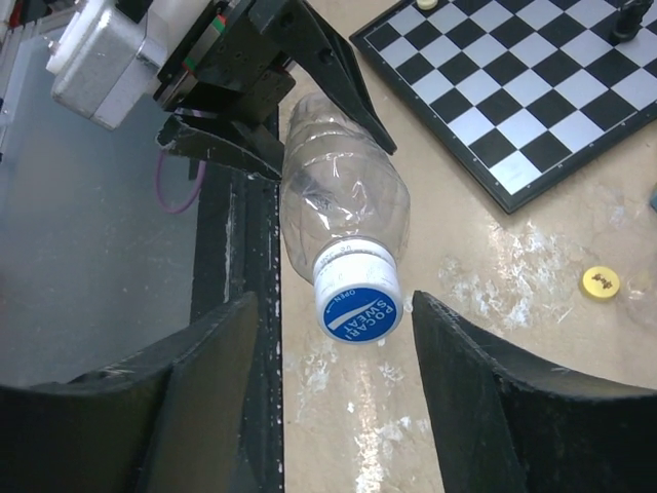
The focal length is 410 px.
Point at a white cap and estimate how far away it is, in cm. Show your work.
Location: (359, 305)
Endpoints: (352, 239), (363, 342)
Size in pixels = √((363 - 352)² + (342 - 239)²) = 104 px
Physical size ≈ 3.6 cm
Depth = focal length · physical size / size in pixels = 410 · 3.6 / 104 = 14.2 cm
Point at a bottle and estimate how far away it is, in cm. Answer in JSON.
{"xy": [345, 200], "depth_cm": 15.9}
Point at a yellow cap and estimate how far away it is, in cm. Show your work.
Location: (601, 282)
Endpoints: (600, 266), (600, 300)
Size in pixels = 300 - 266 = 34 px
Physical size ≈ 3.0 cm
Depth = focal length · physical size / size in pixels = 410 · 3.0 / 34 = 36.2 cm
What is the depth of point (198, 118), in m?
0.217
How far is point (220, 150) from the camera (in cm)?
22.8
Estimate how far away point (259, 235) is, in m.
0.480
